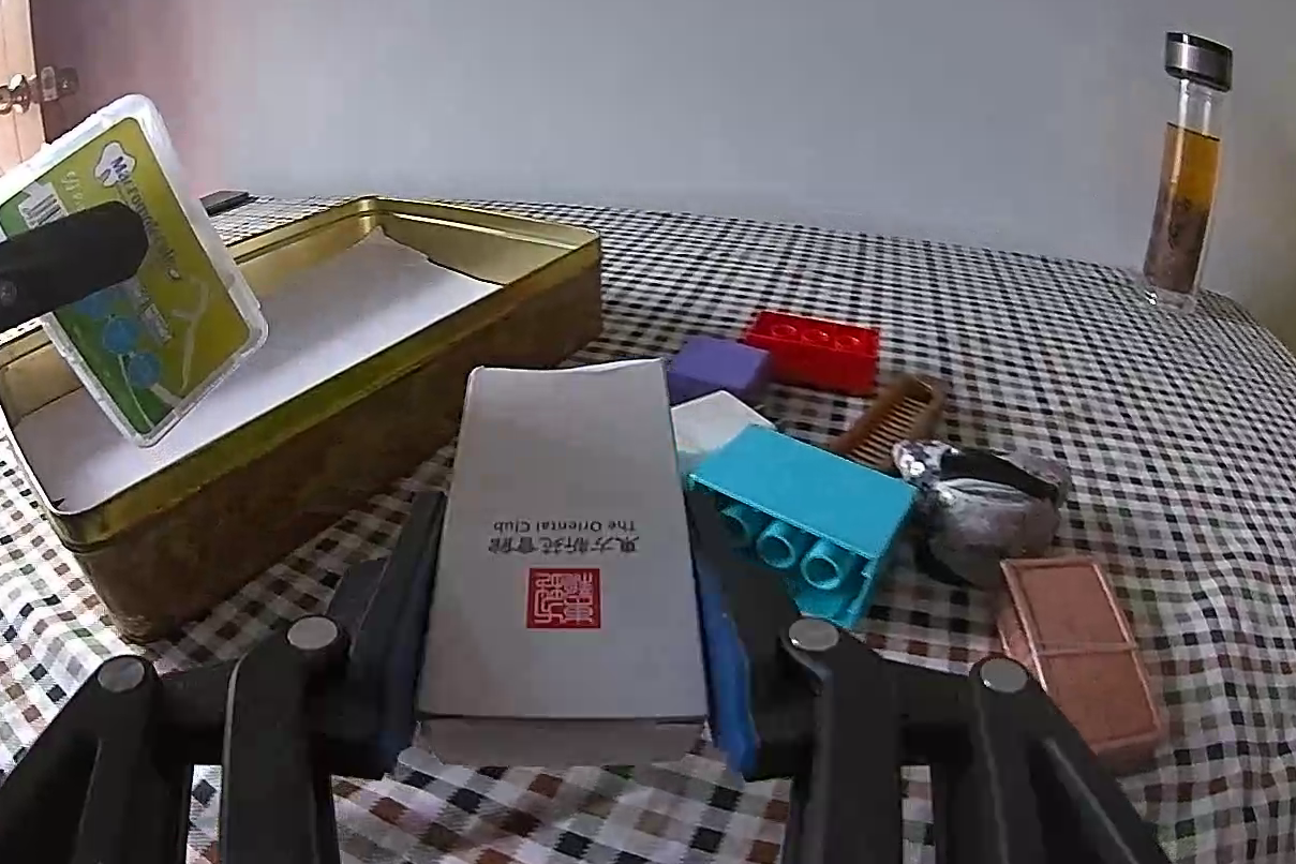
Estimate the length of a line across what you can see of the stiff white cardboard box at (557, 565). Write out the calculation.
True size ~ 4.0 cm
Endpoints: (436, 571), (689, 559)
Size in pixels = sqrt((689 - 436)**2 + (571 - 559)**2) = 253 px
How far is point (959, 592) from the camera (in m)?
0.17
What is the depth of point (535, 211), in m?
0.58
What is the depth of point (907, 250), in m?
0.46
